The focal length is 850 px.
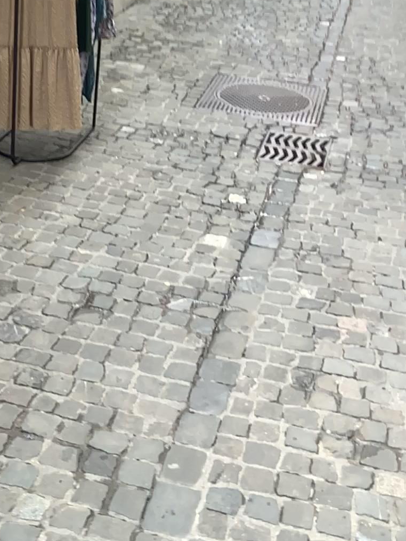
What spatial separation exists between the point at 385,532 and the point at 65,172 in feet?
8.13

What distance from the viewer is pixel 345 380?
2895 millimetres

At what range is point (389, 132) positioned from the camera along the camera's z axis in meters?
4.92

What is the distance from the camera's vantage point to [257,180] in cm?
432

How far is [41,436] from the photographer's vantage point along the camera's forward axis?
247 centimetres

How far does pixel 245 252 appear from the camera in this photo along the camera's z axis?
3650 mm

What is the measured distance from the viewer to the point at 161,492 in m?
2.33

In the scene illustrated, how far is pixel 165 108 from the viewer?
192 inches

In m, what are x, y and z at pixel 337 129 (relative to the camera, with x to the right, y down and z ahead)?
(0.77, -0.81, 4.86)

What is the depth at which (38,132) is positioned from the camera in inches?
166

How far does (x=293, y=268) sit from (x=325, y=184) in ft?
2.98

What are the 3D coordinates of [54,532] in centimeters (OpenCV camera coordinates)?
(-37, 65, 217)

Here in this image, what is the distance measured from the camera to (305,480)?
7.96 feet

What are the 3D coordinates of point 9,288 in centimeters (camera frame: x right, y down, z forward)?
(-73, 7, 318)

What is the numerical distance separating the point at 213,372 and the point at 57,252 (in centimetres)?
95
